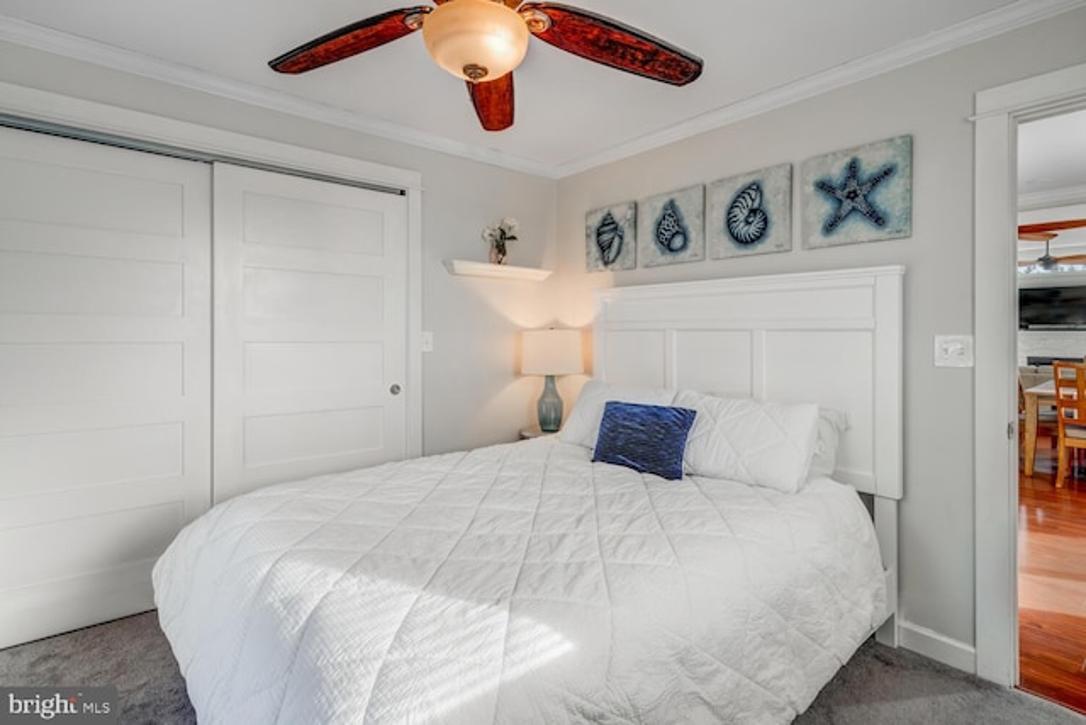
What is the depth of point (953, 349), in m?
2.105
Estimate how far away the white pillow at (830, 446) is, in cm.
227.1
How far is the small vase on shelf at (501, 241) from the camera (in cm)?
346.1
